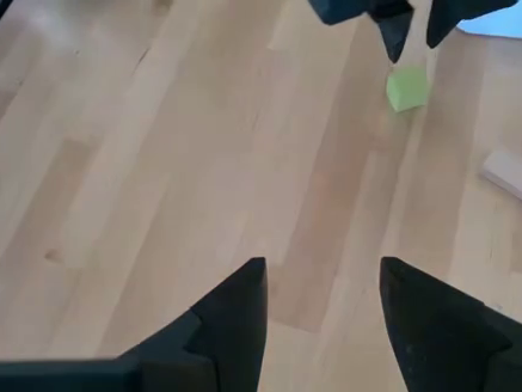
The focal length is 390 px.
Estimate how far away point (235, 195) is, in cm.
38.2
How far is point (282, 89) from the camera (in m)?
0.418
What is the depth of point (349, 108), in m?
0.401
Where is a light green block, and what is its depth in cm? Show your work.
Location: (407, 90)
Opposite edges: (387, 92), (427, 82)
Apparent size = √((427 - 387)² + (92 - 82)²) = 41 px
Physical size ≈ 4.2 cm
Distance = focal length × physical size / apparent size = 390 × 4.2 / 41 = 40.0 cm
